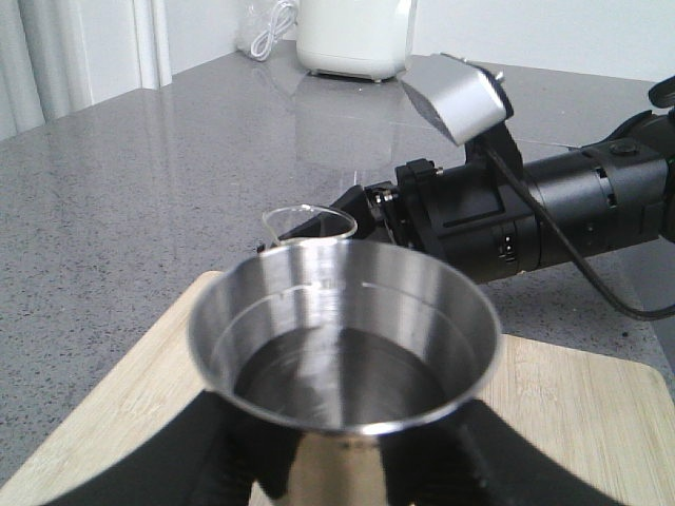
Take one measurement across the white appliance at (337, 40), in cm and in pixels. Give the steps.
True span ~ 20.7 cm
Edges: (296, 40), (411, 40)
Span in the image = 411 - 296 = 115 px
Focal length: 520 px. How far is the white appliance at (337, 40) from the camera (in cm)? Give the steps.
Distance = focal length * true span / span in the image = 520 * 20.7 / 115 = 93.6 cm
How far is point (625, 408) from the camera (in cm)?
26.5
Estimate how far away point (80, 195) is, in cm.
46.7
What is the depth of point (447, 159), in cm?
62.6
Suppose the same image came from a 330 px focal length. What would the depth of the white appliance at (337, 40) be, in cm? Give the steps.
Distance = focal length * true span / span in the image = 330 * 20.7 / 115 = 59.4 cm
